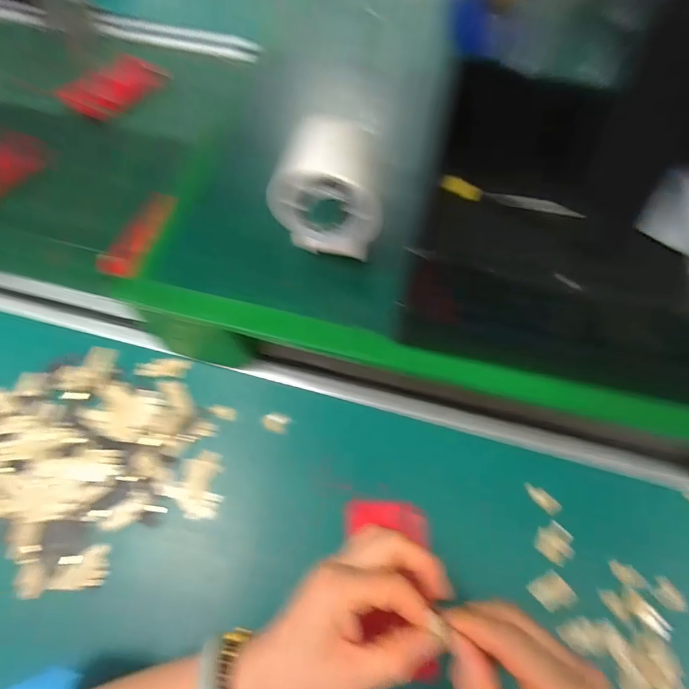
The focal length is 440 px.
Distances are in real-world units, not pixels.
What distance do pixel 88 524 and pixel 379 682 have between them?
0.274 meters

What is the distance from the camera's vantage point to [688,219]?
286 mm

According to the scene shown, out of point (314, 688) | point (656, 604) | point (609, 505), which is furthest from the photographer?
point (609, 505)

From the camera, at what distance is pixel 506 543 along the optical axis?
527 millimetres

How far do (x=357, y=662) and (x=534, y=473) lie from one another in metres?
0.365

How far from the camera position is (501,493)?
54.5 centimetres

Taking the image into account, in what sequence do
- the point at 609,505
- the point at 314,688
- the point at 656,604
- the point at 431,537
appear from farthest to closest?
the point at 431,537 → the point at 609,505 → the point at 656,604 → the point at 314,688

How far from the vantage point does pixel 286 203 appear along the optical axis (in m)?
0.294

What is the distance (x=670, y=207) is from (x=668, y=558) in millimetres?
320

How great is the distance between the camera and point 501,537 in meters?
0.532

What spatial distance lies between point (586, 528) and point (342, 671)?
1.173 ft

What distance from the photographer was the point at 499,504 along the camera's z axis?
54.2 centimetres

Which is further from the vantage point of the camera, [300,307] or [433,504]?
[433,504]

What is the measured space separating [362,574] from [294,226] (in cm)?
22.8

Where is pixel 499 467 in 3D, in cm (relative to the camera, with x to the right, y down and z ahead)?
(19.0, 15.1, 55.1)

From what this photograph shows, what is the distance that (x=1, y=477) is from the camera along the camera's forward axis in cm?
37.8

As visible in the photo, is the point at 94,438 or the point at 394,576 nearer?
the point at 394,576

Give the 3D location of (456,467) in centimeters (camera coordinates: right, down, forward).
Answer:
(14.4, 15.9, 57.5)

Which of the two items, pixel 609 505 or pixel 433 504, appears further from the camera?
pixel 433 504

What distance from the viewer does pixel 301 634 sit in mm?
244

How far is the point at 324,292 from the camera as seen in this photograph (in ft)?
1.568

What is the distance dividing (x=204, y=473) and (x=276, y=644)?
17.7cm

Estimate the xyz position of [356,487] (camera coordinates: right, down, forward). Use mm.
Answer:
(16, 195, 604)
